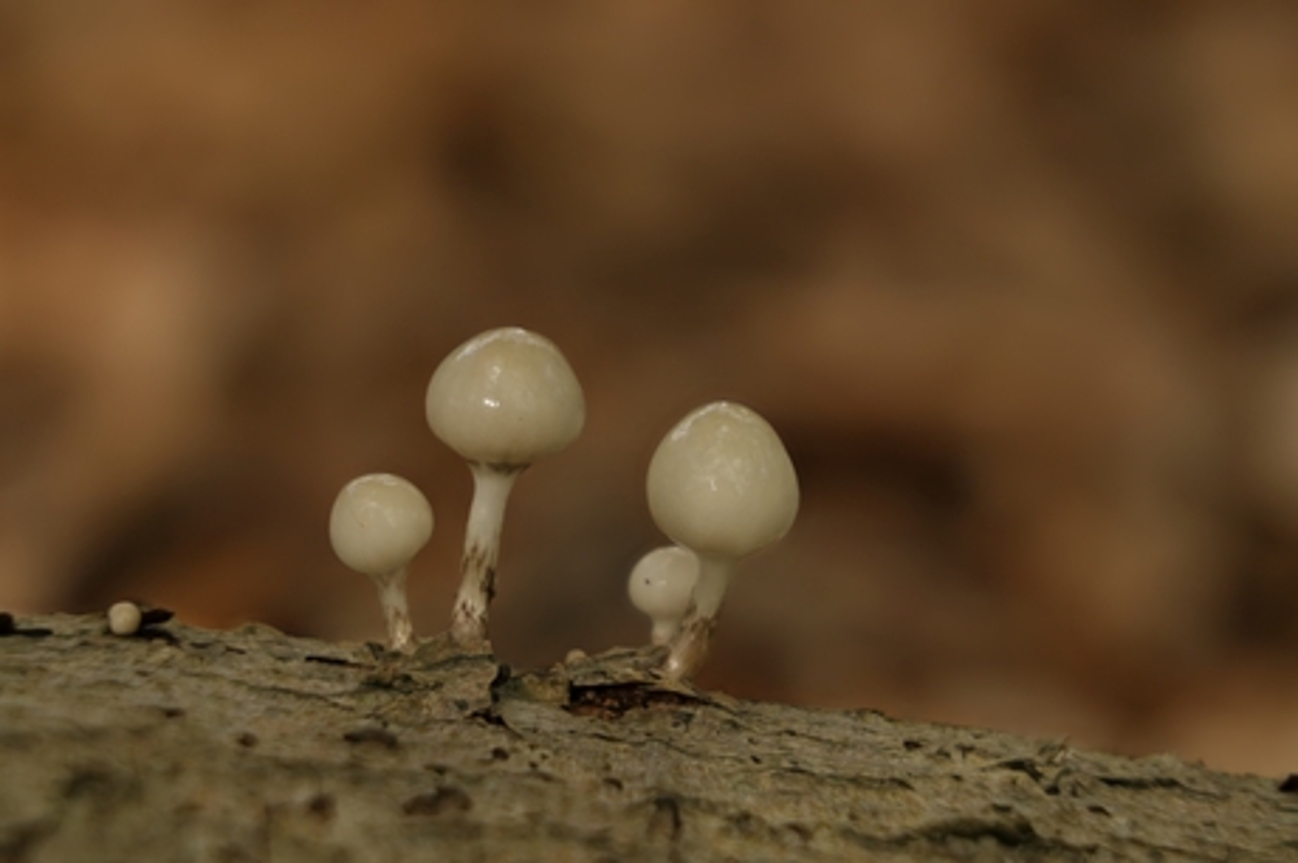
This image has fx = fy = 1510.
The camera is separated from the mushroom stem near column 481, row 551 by 148 millimeters.
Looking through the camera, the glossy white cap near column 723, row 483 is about 132 millimeters away.
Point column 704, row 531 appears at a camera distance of 133 millimeters.
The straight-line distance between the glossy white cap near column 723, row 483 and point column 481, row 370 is 25 millimeters.
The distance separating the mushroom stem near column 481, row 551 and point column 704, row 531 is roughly 26 millimeters.
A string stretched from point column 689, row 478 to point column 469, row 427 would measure 22 millimeters.
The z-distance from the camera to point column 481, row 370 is 139 millimeters.
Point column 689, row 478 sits 133 millimeters from the camera.
